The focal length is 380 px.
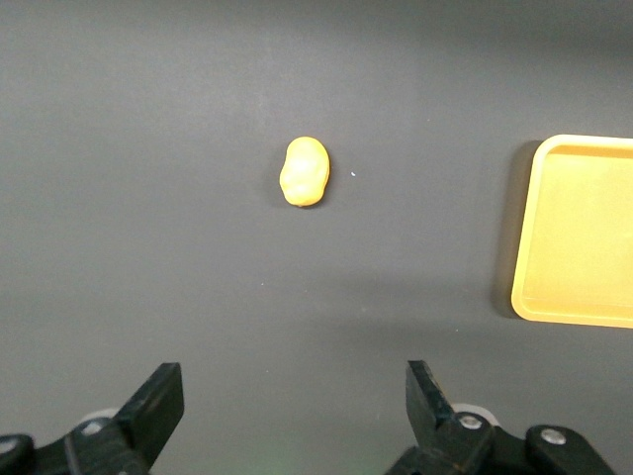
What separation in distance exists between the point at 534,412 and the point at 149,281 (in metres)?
0.649

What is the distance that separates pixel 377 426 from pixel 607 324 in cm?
38.1

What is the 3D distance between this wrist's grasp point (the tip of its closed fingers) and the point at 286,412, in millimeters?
517

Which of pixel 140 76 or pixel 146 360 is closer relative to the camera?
pixel 140 76

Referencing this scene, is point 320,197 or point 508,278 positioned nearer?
point 320,197

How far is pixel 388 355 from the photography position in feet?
1.988

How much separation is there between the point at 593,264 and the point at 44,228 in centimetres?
83.8

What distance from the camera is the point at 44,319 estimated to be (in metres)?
0.619

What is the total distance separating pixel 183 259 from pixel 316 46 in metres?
0.370

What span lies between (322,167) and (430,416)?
429 mm

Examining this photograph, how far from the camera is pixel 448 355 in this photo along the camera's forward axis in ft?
1.974

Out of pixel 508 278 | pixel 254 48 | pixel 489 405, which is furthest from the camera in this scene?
pixel 489 405

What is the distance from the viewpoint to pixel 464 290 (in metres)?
0.582

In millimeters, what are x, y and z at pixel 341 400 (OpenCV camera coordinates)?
(36, 258, 623)

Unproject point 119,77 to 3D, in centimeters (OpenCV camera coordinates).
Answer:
(-28.9, -23.7, 54.8)

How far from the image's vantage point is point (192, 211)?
57.8 centimetres

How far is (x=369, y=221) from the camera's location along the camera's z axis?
570 mm

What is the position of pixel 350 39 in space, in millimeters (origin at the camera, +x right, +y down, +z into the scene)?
(43, -280, 527)

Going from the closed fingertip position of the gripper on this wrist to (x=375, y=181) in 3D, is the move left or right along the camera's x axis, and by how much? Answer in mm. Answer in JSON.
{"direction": "right", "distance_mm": 92}

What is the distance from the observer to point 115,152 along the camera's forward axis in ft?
1.861

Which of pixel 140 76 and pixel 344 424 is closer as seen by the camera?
pixel 140 76

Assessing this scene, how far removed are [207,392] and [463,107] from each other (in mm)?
592

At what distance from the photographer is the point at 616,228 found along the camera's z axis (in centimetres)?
55.0

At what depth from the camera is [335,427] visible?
63.2 cm

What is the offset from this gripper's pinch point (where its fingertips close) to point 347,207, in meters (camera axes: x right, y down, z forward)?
(0.052, -0.113, 0.404)

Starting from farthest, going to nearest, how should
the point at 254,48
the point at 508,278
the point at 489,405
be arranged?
the point at 489,405 > the point at 508,278 > the point at 254,48

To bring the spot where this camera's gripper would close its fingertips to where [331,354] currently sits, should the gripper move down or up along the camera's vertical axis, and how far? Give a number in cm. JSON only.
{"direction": "down", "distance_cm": 11.8}
